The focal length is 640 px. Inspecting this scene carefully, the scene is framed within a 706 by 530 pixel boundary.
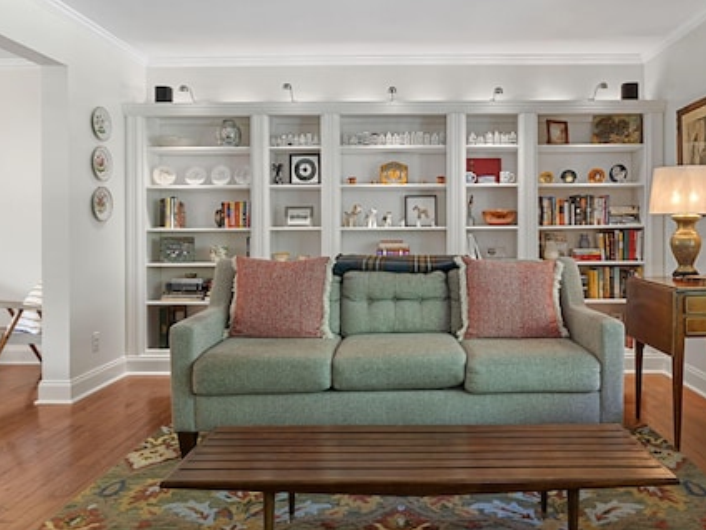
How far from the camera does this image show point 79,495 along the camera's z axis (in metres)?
2.77

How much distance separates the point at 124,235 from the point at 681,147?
4.19 m

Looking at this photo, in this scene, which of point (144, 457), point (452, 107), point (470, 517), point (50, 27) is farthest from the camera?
point (452, 107)

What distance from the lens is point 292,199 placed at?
5.21m

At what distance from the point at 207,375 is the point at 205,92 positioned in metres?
3.05

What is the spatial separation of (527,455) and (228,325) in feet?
6.49

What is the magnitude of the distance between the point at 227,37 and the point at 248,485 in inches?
148

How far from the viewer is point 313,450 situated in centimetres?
213

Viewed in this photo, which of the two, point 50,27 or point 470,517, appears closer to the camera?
point 470,517

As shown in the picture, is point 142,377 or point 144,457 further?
point 142,377

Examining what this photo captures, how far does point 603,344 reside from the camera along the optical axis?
2.88 m

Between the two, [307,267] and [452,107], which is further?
[452,107]

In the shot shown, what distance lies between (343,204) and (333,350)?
2.25 m

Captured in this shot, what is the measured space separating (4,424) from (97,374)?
83 cm

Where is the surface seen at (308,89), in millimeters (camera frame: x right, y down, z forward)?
(-359, -1452, 5231)

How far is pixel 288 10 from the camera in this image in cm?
413

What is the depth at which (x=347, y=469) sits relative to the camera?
1957 millimetres

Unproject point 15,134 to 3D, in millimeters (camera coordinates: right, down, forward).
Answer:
(-2782, -1093, 5499)

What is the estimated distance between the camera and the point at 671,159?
14.8 ft

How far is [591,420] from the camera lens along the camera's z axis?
2925mm

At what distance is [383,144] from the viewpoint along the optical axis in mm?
4957

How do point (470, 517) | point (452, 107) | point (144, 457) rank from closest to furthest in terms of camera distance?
point (470, 517)
point (144, 457)
point (452, 107)

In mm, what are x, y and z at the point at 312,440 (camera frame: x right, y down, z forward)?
(-135, 599, 2231)
